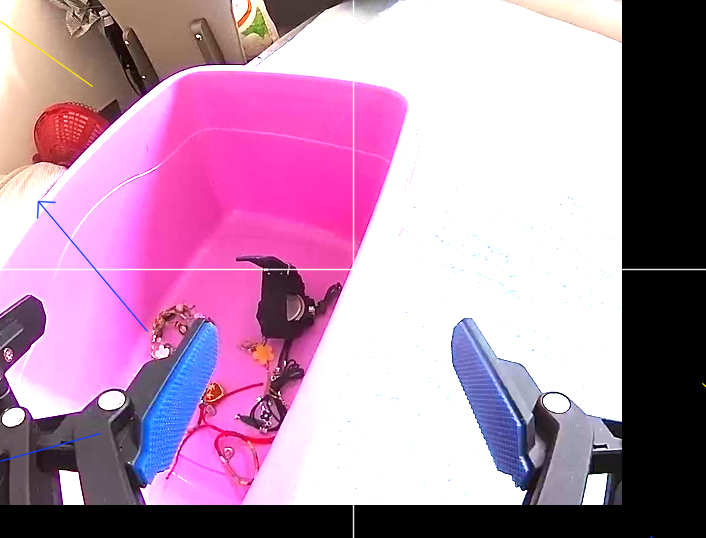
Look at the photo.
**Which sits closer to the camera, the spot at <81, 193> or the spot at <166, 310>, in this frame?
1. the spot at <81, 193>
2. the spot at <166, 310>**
1

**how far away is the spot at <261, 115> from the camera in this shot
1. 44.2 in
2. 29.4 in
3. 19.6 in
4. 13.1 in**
4

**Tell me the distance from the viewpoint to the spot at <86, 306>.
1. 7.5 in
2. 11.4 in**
2

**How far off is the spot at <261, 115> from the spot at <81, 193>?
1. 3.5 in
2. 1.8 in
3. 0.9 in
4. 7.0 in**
4

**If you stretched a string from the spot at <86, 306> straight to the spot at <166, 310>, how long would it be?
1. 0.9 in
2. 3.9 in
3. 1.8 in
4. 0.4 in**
2

